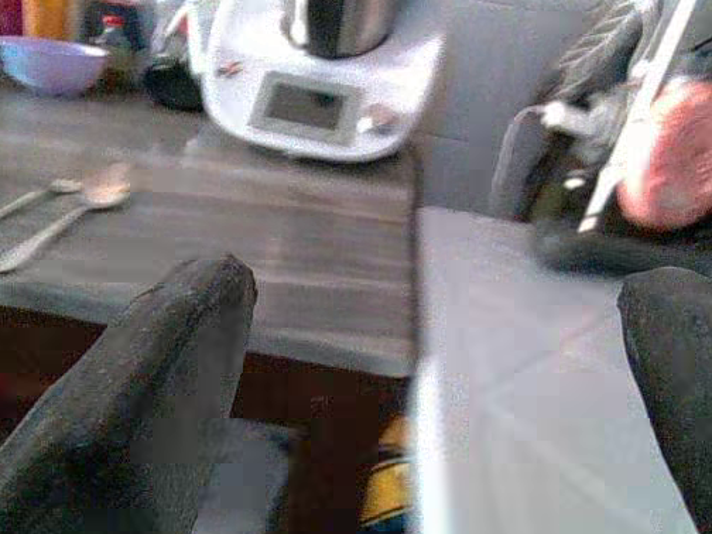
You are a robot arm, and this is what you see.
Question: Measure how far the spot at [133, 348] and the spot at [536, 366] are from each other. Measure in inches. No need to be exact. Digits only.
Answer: 13

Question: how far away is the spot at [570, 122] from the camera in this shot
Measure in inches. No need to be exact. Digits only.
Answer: 27

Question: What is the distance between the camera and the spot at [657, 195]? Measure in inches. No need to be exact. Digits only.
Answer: 22

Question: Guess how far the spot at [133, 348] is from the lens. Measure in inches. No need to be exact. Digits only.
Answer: 3

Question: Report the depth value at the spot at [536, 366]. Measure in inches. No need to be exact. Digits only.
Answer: 14

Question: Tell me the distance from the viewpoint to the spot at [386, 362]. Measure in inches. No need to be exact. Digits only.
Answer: 13

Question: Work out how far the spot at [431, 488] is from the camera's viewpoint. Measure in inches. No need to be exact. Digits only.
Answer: 10

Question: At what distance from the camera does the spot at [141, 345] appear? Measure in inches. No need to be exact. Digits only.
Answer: 3

